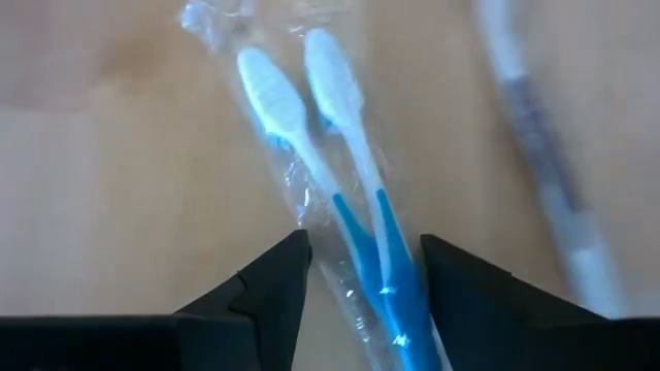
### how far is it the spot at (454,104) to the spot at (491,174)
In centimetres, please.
2.6

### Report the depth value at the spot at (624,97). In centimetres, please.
11.7

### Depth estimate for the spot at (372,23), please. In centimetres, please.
11.3

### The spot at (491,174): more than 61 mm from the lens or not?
yes

